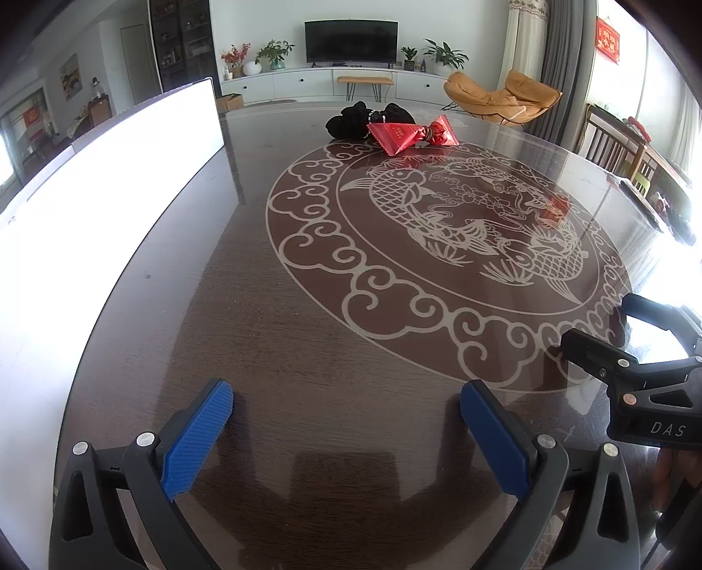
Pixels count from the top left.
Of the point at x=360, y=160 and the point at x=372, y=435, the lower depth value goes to the point at x=372, y=435.
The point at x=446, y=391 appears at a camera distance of 11.4 centimeters.
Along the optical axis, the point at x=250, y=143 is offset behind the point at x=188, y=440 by 23.8 centimeters.
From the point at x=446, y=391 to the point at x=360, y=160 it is 23.0 centimeters.
